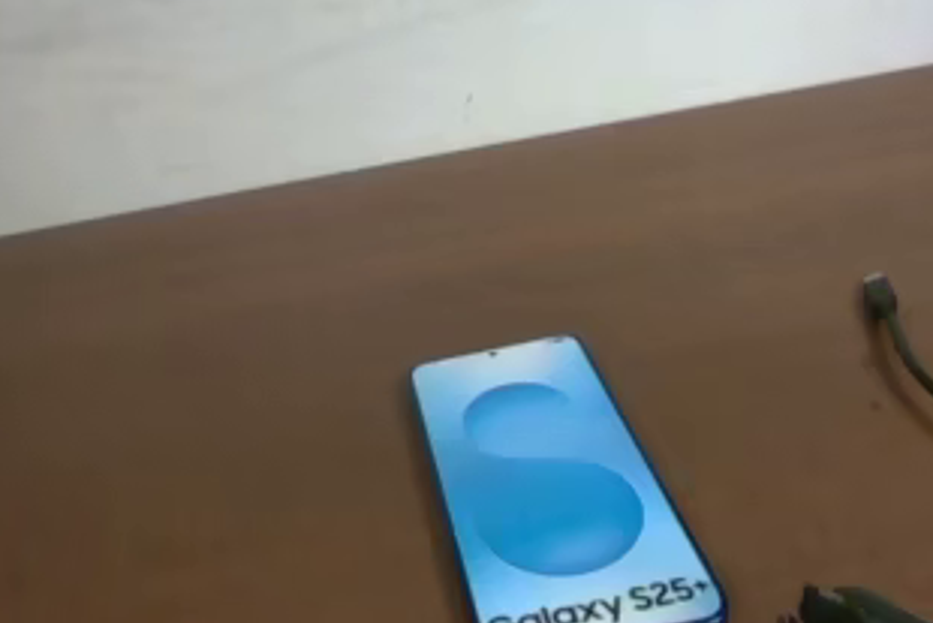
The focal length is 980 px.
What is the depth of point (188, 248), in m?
0.573
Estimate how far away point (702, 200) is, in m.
0.528
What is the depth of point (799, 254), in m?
0.465
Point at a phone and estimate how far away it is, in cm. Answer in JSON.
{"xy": [594, 588], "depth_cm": 30.5}
